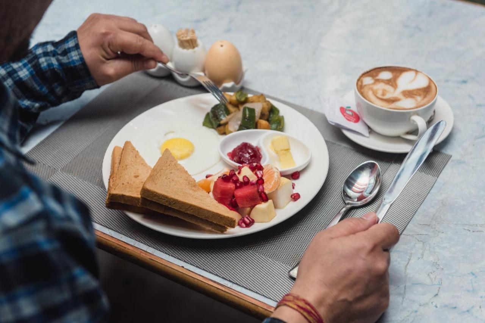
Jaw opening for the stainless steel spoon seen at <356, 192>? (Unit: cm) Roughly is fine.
3 centimeters
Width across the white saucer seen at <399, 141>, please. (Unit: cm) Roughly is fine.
13 centimeters
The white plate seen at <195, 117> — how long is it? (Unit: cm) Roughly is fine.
27 centimeters
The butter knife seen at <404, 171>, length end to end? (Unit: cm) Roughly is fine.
23 centimeters
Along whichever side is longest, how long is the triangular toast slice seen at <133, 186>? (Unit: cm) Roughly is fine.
14 centimeters
